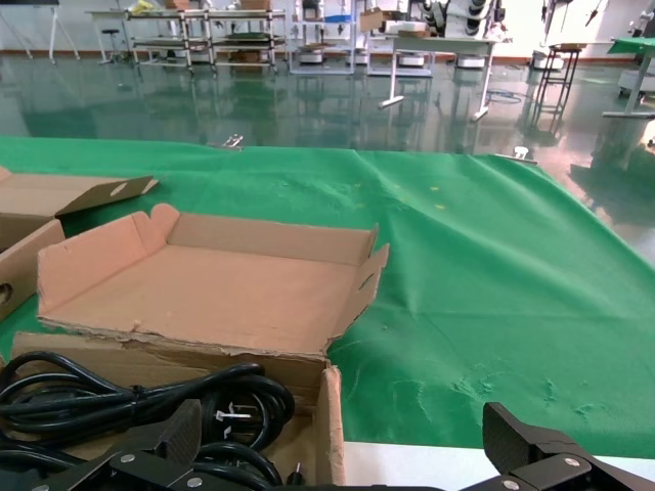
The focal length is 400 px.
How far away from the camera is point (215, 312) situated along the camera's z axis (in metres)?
0.323

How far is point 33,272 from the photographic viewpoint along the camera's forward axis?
37.5cm

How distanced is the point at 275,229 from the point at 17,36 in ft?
21.051

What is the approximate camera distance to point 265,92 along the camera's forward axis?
3837mm

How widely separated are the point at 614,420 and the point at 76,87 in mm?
5049

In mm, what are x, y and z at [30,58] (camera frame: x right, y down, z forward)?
(-3853, -2430, 5104)

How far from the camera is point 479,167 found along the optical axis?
63.2 cm

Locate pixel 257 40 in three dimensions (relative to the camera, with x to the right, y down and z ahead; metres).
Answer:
(-0.797, -2.289, 4.401)

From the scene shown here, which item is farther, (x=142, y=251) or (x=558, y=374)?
(x=142, y=251)

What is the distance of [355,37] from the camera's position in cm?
419.0

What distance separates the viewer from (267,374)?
25.8 cm

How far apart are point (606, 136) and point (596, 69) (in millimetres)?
2146

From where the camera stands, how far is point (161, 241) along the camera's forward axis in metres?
0.446

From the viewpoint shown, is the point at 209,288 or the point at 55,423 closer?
the point at 55,423

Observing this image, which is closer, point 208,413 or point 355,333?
point 208,413

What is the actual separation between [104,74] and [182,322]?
5.271 metres

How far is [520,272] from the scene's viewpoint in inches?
15.63

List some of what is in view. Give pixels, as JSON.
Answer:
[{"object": "cords", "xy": [124, 393]}]
